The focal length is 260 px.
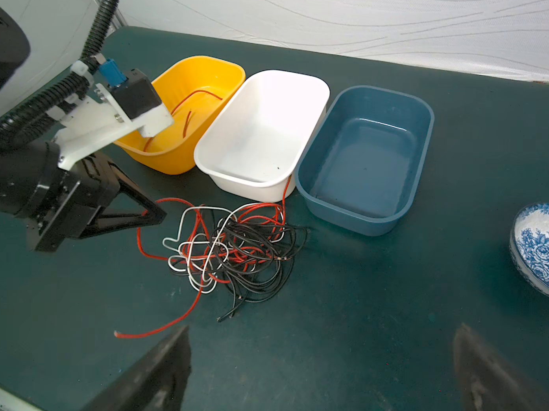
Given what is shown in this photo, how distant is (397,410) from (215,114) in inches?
18.17

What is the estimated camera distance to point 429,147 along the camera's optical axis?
0.423m

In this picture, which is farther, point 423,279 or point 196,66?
point 196,66

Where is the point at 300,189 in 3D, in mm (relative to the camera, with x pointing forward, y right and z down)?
(352, 37, -20)

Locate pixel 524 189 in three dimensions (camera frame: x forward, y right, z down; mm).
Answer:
(347, 385, -22)

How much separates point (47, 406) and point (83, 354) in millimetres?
48

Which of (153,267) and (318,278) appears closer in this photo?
(318,278)

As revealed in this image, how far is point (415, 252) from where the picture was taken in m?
0.340

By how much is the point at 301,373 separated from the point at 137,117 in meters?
0.294

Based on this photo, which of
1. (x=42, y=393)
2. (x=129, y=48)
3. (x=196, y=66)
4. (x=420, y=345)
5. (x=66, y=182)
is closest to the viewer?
(x=66, y=182)

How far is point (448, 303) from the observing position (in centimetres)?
30.1

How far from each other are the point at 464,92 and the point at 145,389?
634mm

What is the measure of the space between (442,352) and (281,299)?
0.644 ft

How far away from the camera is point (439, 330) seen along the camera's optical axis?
29.0 centimetres

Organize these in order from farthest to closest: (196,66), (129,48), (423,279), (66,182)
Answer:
(129,48)
(196,66)
(423,279)
(66,182)

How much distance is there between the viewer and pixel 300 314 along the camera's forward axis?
1.107 ft

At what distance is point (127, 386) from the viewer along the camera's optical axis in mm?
76

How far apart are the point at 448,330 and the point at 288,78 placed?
17.96 inches

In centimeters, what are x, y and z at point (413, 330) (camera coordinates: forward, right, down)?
(29.7, 16.5, 13.9)

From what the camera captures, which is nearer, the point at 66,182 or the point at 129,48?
the point at 66,182

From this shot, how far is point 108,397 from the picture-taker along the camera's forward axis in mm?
73

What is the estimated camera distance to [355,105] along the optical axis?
1.495 ft

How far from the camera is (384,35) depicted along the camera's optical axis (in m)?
0.548
